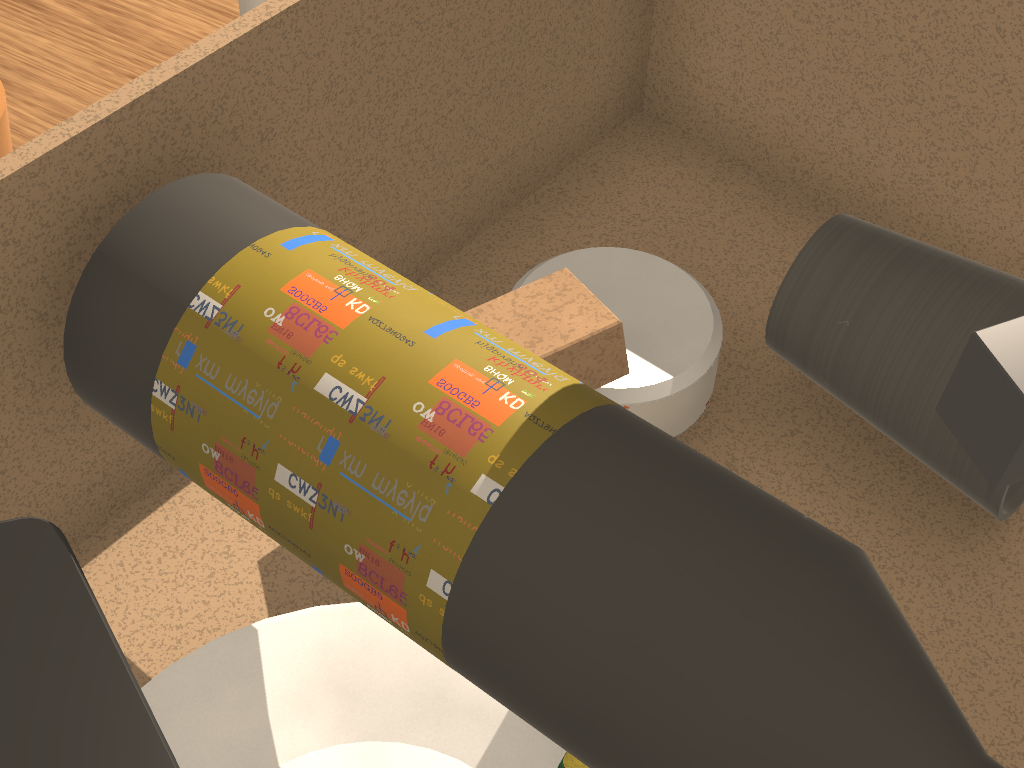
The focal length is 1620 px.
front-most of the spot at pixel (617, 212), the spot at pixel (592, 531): The spot at pixel (592, 531)
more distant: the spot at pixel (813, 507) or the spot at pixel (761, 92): The spot at pixel (761, 92)
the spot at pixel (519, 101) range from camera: 67.3 centimeters
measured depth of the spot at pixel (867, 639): 39.5 centimeters
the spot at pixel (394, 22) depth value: 57.7 centimeters
